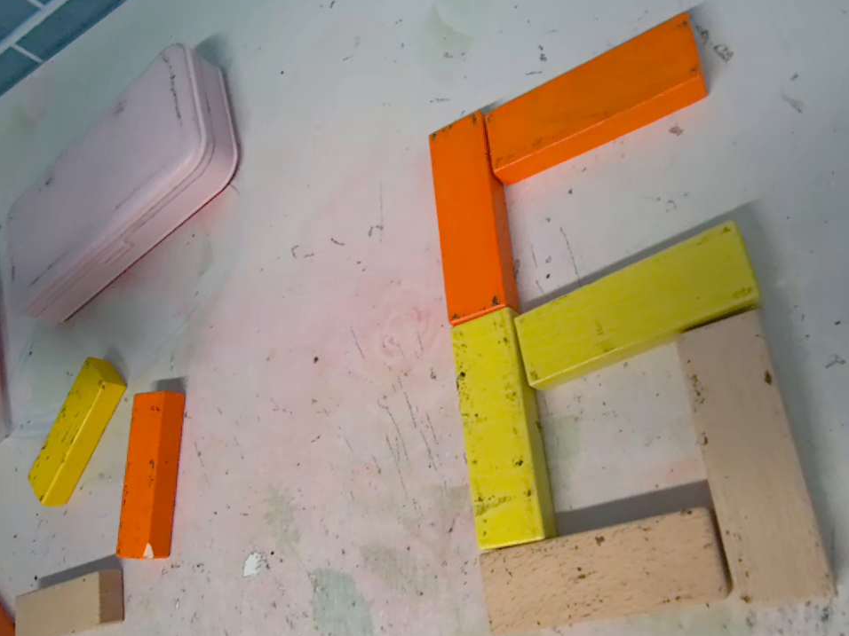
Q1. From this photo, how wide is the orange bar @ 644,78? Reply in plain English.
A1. I'd say 3.2 centimetres.

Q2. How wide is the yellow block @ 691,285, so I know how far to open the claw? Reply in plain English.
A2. 3.0 centimetres wide.

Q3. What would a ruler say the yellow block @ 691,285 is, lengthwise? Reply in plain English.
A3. That's around 8.8 centimetres.

